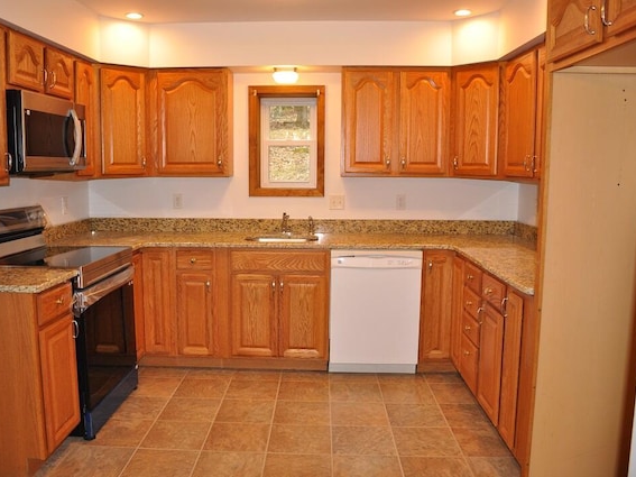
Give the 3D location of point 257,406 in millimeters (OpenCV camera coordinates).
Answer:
(-361, 1002, 3284)

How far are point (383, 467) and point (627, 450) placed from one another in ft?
3.41

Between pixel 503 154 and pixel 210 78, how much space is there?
80.5 inches

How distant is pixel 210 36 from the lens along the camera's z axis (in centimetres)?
385

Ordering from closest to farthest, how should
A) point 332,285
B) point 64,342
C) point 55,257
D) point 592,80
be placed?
point 592,80 < point 64,342 < point 55,257 < point 332,285

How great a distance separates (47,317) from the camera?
245cm

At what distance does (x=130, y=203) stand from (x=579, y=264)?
326cm

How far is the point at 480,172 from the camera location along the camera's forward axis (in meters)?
3.74

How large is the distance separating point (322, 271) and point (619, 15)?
2.40 meters

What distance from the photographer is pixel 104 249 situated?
325 centimetres

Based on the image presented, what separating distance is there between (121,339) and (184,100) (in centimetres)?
172

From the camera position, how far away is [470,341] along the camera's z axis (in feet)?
10.9

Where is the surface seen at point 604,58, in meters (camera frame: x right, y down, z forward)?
(0.98, -0.62, 1.94)

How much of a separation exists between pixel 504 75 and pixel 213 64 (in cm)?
195

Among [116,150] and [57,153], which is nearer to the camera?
[57,153]

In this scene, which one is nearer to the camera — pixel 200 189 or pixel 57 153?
pixel 57 153

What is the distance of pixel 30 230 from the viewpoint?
3.29 metres

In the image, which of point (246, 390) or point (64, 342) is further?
point (246, 390)

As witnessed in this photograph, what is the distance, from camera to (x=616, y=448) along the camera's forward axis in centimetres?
230

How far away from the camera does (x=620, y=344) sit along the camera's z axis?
2.23 m

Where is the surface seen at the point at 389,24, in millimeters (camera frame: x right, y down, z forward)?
(495, -1479, 3835)

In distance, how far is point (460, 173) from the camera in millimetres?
3883

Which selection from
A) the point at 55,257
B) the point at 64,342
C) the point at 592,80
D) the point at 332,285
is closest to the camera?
the point at 592,80
